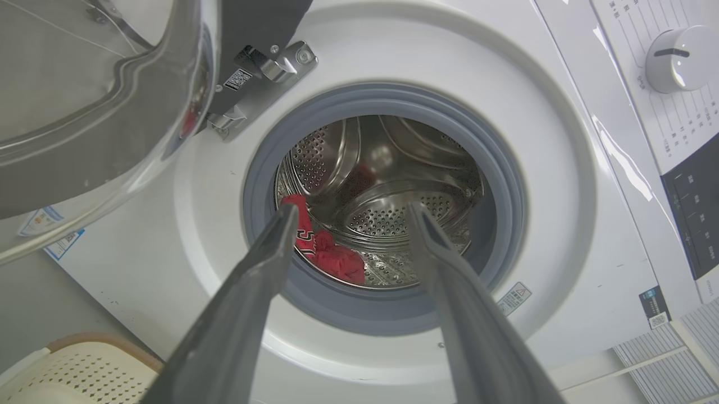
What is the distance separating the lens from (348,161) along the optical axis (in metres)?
0.71

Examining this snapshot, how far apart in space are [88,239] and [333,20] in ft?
1.50

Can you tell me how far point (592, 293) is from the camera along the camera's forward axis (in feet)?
1.06

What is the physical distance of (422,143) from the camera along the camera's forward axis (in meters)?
0.67

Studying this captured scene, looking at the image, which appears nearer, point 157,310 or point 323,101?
point 323,101

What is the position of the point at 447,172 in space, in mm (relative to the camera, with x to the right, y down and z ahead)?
(227, -55, 700)

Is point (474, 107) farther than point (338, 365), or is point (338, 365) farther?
point (338, 365)

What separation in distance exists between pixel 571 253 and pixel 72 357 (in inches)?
24.72

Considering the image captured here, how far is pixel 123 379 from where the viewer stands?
36.9cm

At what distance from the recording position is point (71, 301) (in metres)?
0.43

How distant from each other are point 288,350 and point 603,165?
474mm

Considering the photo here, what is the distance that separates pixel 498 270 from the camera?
13.61 inches

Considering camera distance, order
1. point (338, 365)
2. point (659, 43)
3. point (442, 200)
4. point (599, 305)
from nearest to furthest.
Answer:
point (659, 43), point (599, 305), point (338, 365), point (442, 200)

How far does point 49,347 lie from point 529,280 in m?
0.57

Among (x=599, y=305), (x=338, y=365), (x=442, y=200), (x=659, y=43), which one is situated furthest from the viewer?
(x=442, y=200)

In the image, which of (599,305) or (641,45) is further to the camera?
(599,305)

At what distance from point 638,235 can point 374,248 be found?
22.29 inches

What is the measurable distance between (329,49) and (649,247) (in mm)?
412

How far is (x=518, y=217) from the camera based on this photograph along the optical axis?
315 millimetres

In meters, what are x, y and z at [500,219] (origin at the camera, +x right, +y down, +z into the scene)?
(0.165, 0.029, 0.319)

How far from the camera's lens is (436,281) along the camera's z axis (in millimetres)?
80

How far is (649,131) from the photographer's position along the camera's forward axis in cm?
25.8

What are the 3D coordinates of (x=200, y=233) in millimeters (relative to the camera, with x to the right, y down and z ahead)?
(-215, 54, 381)
